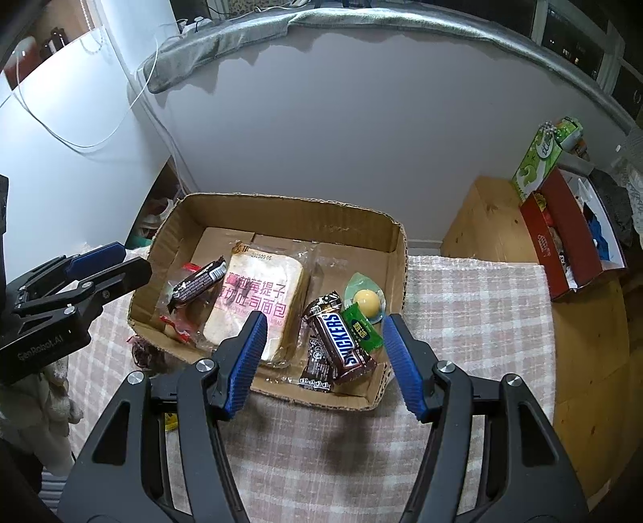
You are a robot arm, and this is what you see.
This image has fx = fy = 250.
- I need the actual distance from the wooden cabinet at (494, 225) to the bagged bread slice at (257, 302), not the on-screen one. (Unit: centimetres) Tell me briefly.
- ~63.8 centimeters
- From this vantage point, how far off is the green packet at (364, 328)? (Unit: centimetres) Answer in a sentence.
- It's 21.4 centimeters away.
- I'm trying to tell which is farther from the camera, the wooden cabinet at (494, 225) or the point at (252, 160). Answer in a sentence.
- The farther one is the point at (252, 160).
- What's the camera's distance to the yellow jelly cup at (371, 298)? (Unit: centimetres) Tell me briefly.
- 22.4 centimeters, roughly.
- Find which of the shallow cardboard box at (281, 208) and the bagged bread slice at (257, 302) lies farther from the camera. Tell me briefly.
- The shallow cardboard box, I'd say.
